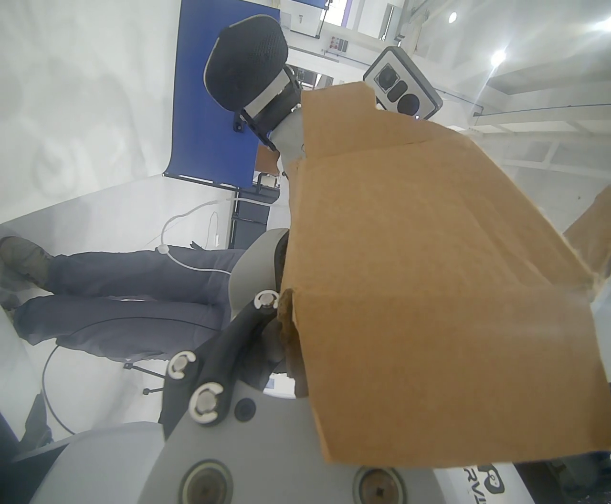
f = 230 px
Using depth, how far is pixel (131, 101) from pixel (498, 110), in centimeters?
641.4 cm
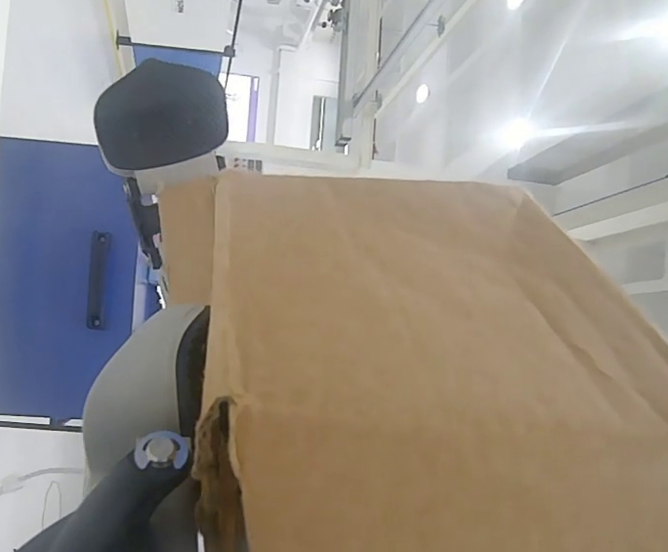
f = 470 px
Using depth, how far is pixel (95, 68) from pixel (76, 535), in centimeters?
458.4 cm
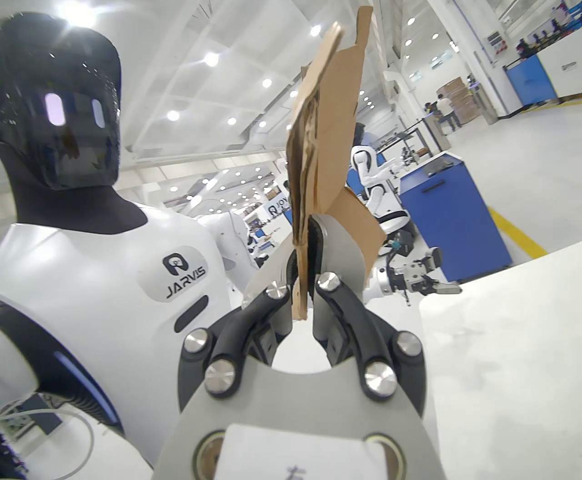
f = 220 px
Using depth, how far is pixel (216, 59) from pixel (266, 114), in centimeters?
225.0 cm
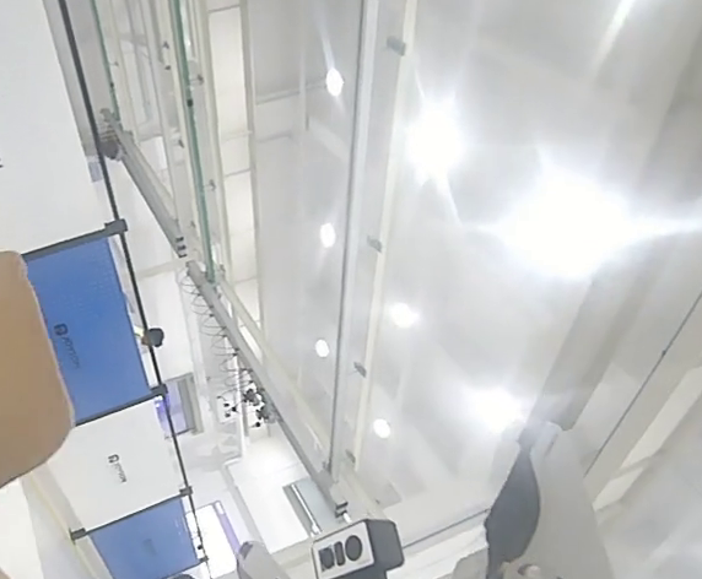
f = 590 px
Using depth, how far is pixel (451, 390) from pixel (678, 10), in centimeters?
353.2 cm
